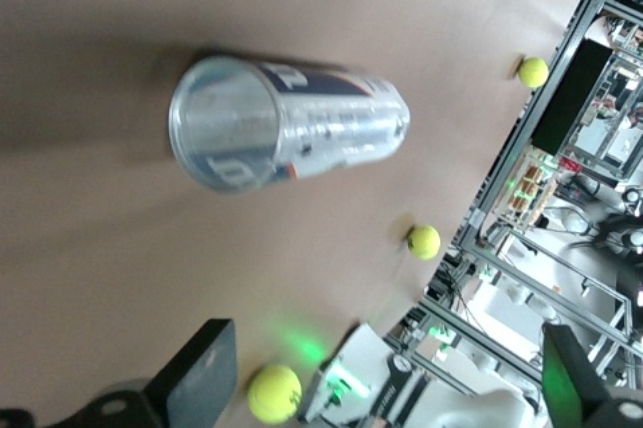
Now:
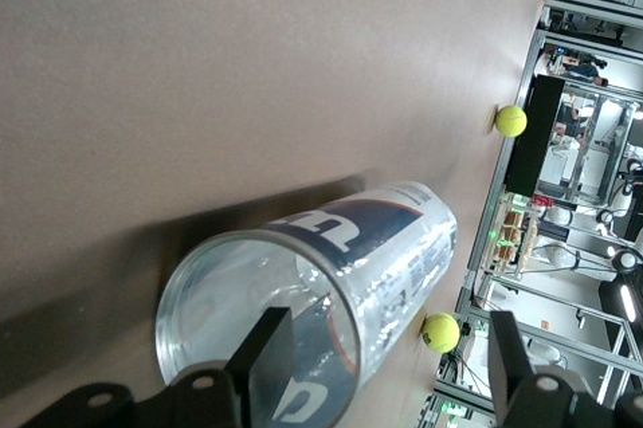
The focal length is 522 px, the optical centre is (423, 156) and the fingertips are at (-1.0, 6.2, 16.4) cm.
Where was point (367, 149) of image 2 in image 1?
[354, 47]
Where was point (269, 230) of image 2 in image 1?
[248, 62]
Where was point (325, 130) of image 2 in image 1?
[313, 20]
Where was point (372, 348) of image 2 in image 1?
[289, 147]
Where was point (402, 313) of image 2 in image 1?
[323, 141]
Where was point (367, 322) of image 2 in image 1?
[290, 135]
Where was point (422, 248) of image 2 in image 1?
[356, 116]
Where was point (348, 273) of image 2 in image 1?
[284, 99]
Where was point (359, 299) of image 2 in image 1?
[287, 117]
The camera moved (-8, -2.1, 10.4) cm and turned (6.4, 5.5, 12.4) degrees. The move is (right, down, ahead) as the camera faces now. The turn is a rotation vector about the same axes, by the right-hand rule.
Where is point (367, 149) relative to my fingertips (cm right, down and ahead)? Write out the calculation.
In image 1: (354, 47)
Lens distortion: small
Corrected for the turn = (354, 47) rotated by (-6.4, -5.5, -12.4) degrees = (288, 128)
Shift in x = 288 - 367 = -79 px
Pixels from centre = 288 - 423 = -135 px
Depth = (focal length * move right - pixels from centre * move ahead) / shift = (522 * (-8) - (-135) * 10.4) / (-79) = (-4176 - (-1404)) / (-79) = -2772 / (-79) = 35.1 cm
Right of the camera = (x - centre x) * depth / focal length = (367 - 423) * 35.1 / 522 = -3.8 cm
Down from the camera = (y - centre y) * depth / focal length = (149 - 156) * 35.1 / 522 = -0.5 cm
Offset = (right, down, depth) - fingertips = (-3.8, -0.5, 35.1) - (-1.0, 6.2, 16.4) = (-2.8, -6.7, 18.7) cm
Between the fingers? no
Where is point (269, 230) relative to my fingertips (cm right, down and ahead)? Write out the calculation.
In image 1: (248, 62)
Lens distortion: small
Corrected for the turn = (248, 62) rotated by (-6.4, -5.5, -12.4) degrees = (182, 165)
Shift in x = 182 - 269 = -87 px
Pixels from centre = 182 - 423 = -241 px
Depth = (focal length * move right - pixels from centre * move ahead) / shift = (522 * (-8) - (-241) * 10.4) / (-87) = (-4176 - (-2506.4)) / (-87) = -1669.6 / (-87) = 19.2 cm
Right of the camera = (x - centre x) * depth / focal length = (269 - 423) * 19.2 / 522 = -5.7 cm
Down from the camera = (y - centre y) * depth / focal length = (230 - 156) * 19.2 / 522 = 2.7 cm
Offset = (right, down, depth) - fingertips = (-5.7, 2.7, 19.2) - (-1.0, 6.2, 16.4) = (-4.7, -3.5, 2.8) cm
Between the fingers? no
